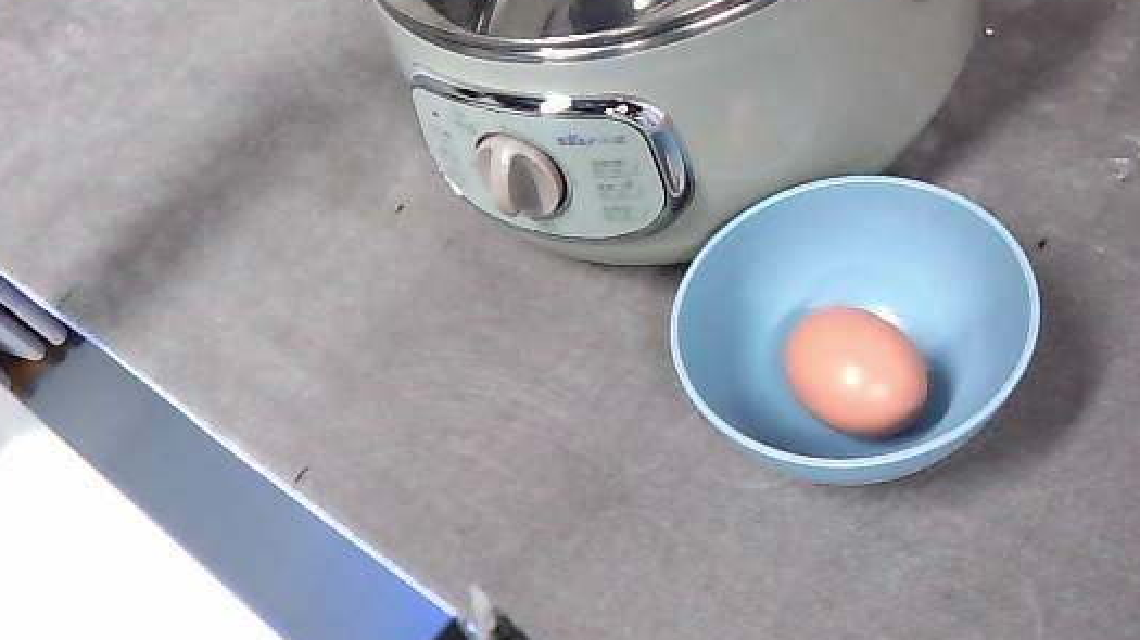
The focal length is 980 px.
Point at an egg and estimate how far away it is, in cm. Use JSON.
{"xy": [858, 367], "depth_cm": 35.3}
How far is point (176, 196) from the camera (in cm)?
58.2
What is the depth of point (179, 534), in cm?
48.2
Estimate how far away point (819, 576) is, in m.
0.360
